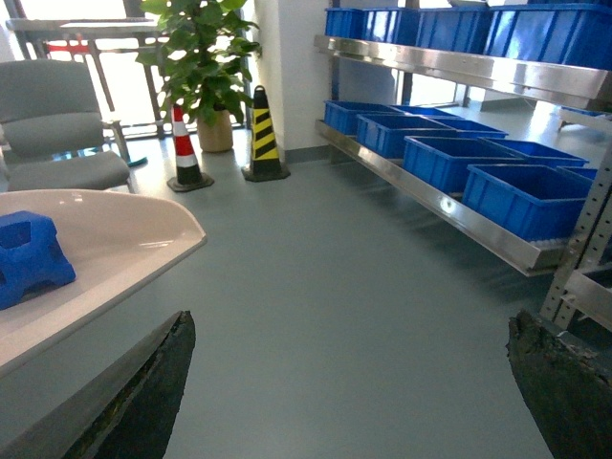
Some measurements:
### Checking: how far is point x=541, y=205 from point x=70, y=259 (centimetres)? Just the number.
137

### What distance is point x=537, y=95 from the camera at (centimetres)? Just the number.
115

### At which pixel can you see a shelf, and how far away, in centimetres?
x=449, y=205, 161 cm

